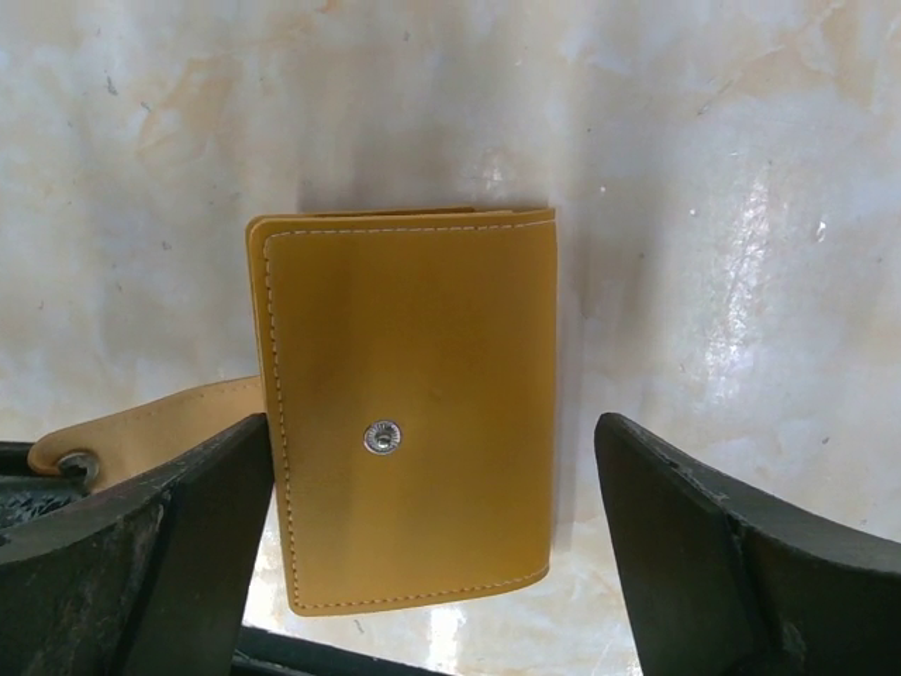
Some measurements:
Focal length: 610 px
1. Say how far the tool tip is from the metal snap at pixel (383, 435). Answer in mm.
14 millimetres.
